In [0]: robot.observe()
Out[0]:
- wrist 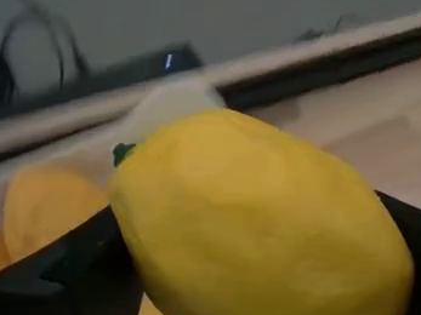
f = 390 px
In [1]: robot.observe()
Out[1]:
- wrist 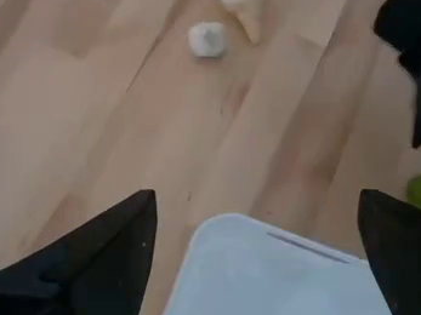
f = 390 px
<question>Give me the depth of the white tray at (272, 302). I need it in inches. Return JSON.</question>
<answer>{"value_in": 11.2}</answer>
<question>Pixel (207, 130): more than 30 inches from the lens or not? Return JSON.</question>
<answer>{"value": false}</answer>
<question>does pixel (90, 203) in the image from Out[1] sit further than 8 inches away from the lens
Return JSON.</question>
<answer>{"value": true}</answer>
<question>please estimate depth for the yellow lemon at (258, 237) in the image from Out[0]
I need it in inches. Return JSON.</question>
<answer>{"value_in": 2.6}</answer>
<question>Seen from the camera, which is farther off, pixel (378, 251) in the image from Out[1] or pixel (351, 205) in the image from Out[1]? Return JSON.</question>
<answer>{"value": "pixel (351, 205) in the image from Out[1]"}</answer>
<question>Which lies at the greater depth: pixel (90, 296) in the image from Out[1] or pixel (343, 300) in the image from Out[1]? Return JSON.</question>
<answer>{"value": "pixel (343, 300) in the image from Out[1]"}</answer>
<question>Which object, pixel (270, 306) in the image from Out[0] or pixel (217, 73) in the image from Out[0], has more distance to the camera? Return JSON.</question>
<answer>{"value": "pixel (217, 73) in the image from Out[0]"}</answer>
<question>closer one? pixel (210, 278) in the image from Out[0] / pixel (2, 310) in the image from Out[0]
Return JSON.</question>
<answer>{"value": "pixel (2, 310) in the image from Out[0]"}</answer>
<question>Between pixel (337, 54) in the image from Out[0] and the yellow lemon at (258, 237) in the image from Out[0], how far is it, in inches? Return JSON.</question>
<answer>{"value_in": 9.9}</answer>
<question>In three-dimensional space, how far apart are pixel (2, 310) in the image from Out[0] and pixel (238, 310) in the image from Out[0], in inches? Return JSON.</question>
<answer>{"value_in": 1.4}</answer>
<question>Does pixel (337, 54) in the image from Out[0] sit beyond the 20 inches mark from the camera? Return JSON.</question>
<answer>{"value": false}</answer>
